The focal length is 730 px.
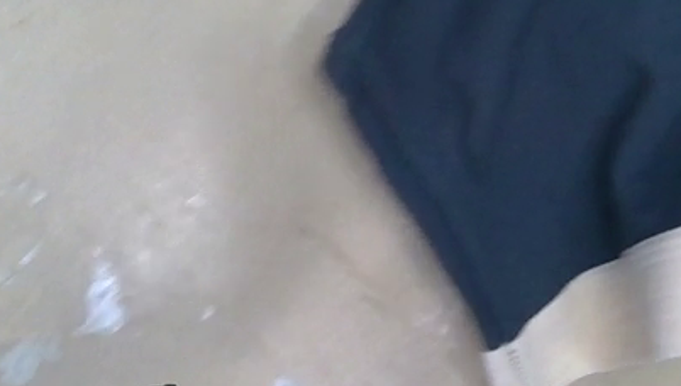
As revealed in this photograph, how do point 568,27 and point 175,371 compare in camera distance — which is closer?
point 568,27

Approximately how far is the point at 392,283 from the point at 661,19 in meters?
0.119

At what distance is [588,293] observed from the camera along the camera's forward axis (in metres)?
0.244

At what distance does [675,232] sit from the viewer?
0.201 m

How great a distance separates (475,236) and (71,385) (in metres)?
0.145

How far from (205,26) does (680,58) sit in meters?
0.148

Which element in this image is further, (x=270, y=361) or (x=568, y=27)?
(x=270, y=361)

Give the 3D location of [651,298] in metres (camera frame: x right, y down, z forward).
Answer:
(0.092, 0.031, 0.209)

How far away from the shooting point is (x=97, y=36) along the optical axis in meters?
0.229

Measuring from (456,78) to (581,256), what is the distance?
0.073m

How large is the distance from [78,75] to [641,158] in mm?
176

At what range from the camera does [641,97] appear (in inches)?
9.16

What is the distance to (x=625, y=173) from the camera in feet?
0.749

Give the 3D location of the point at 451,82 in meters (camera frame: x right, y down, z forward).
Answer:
(0.034, -0.033, 0.224)

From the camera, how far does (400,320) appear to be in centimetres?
24.8

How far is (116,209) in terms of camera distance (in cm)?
23.9

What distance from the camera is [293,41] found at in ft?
0.757

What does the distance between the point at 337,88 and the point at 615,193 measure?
3.69 inches

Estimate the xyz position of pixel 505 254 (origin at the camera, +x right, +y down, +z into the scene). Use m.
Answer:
(0.053, 0.020, 0.231)

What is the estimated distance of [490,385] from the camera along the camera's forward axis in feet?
0.821
